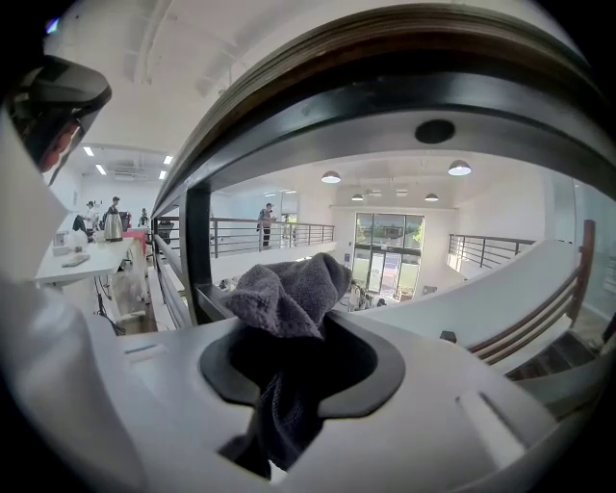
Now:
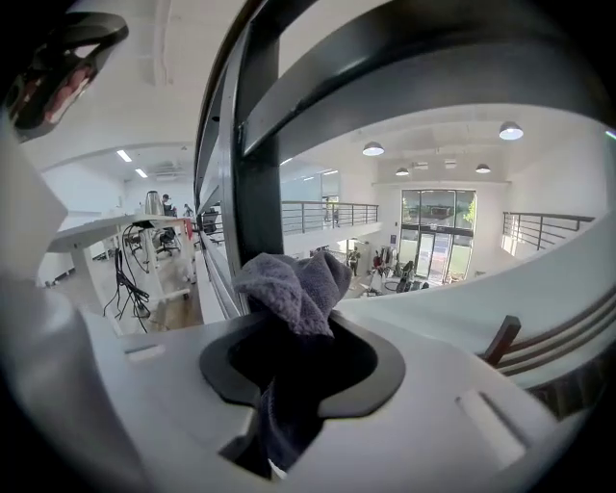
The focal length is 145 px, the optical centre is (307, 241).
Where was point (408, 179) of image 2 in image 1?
[363, 204]
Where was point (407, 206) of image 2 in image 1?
[362, 226]
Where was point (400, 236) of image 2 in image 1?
[354, 255]
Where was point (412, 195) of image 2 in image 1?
[366, 217]
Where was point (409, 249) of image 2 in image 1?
[362, 267]
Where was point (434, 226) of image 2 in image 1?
[384, 246]
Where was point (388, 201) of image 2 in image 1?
[343, 223]
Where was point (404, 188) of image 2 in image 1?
[359, 211]
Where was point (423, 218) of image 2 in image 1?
[376, 238]
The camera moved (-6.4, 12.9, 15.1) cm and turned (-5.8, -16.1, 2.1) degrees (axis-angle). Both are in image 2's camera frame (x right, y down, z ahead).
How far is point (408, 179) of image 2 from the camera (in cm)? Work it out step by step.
Same point in image 1: (363, 204)
Lens distortion: too large to triangulate
Estimated depth: about 529.6 cm
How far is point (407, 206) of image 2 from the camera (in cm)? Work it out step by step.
Same point in image 1: (362, 226)
Lens distortion: too large to triangulate
Estimated depth: about 597.1 cm
